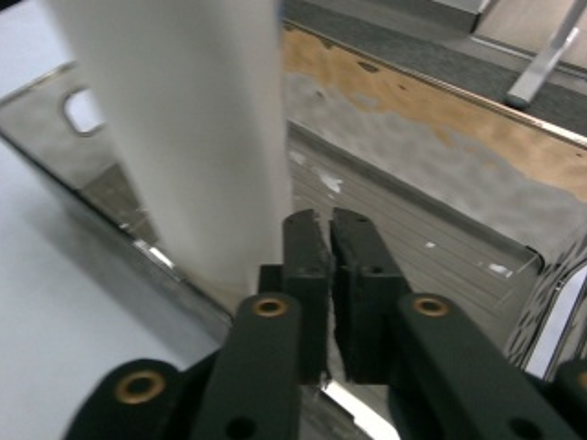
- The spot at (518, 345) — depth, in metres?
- Approximately 0.182 m.
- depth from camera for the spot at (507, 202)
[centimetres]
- 21.8 cm, roughly.
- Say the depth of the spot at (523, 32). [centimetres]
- It's roughly 144.8 cm from the lens.
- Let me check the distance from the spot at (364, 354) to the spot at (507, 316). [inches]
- Somewhere around 6.4 in.
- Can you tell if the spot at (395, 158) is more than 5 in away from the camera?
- Yes.
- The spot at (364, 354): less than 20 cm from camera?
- Yes.
